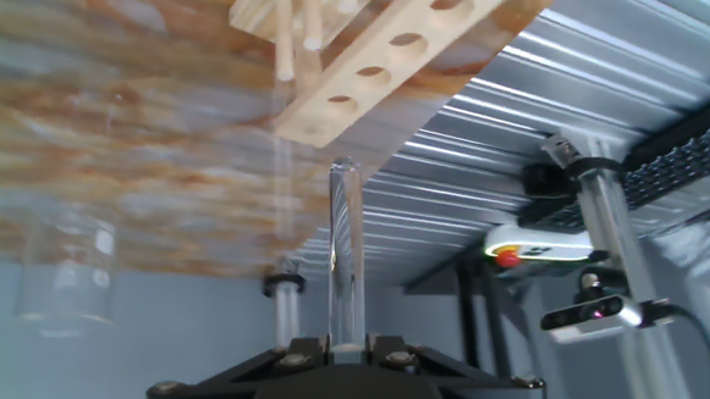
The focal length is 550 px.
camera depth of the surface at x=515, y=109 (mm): 485
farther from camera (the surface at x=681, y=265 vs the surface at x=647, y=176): surface at x=681, y=265
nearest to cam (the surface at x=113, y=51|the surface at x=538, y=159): surface at x=113, y=51
